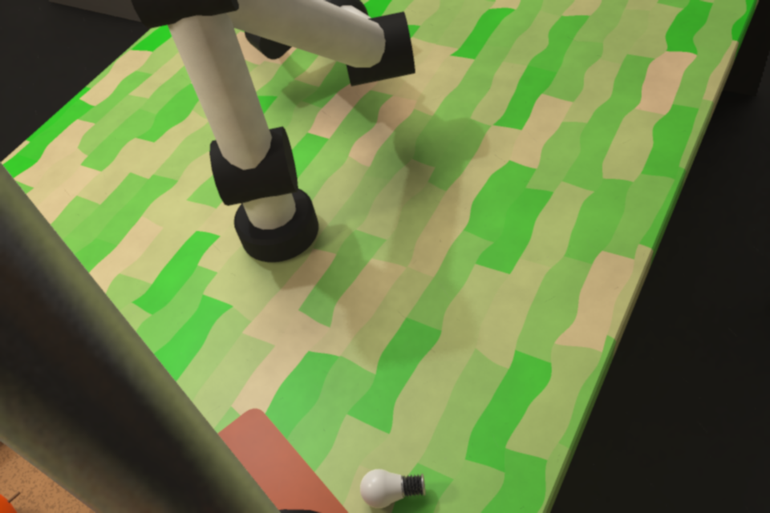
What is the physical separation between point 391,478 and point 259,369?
175 mm

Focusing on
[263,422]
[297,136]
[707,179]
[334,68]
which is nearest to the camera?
[263,422]

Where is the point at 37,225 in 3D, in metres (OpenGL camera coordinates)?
(-0.085, 0.008, -0.182)

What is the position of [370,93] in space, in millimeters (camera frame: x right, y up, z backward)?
(-17, 199, -909)

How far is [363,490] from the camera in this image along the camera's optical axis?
1.859 feet

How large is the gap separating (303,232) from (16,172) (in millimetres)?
414

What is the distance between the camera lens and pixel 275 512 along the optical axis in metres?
0.335

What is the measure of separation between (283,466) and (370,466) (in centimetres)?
7.2

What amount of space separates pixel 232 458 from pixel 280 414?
36.0 cm

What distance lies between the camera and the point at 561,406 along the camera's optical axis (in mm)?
612

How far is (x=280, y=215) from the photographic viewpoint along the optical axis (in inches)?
28.70

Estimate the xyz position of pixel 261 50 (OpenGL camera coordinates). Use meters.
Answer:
(-0.144, 0.239, -0.863)

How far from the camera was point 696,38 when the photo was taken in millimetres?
886

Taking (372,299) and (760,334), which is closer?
(372,299)

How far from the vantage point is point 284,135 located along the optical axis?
2.286ft

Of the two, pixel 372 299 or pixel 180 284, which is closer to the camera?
pixel 372 299

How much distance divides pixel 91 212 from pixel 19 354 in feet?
2.328

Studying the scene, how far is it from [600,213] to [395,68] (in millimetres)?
252

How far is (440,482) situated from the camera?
58.6cm

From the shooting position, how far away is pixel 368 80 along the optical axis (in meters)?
0.768

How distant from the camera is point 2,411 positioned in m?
0.193

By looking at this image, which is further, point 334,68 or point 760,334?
point 760,334

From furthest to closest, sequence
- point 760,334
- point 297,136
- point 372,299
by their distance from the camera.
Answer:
point 760,334, point 297,136, point 372,299
